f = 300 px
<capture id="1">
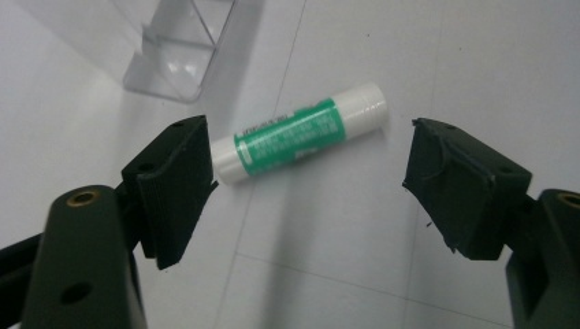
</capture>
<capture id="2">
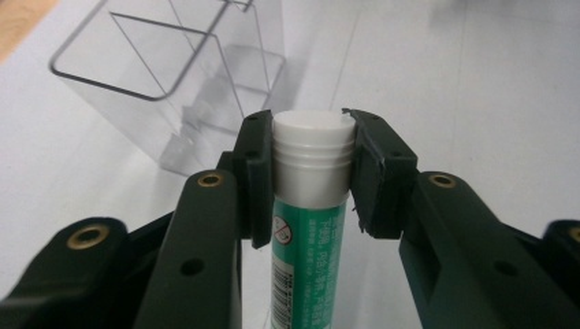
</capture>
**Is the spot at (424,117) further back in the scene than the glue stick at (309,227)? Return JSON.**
{"result": true}

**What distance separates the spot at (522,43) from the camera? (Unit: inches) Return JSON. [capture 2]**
{"result_in": 9.8}

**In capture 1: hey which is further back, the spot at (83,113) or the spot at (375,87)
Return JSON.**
{"result": "spot at (83,113)"}

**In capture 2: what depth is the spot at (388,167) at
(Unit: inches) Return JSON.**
{"result_in": 3.0}

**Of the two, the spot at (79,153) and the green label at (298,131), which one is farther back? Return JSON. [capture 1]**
{"result": "spot at (79,153)"}

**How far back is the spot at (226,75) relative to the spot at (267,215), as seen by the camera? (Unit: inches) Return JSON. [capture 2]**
{"result_in": 3.1}

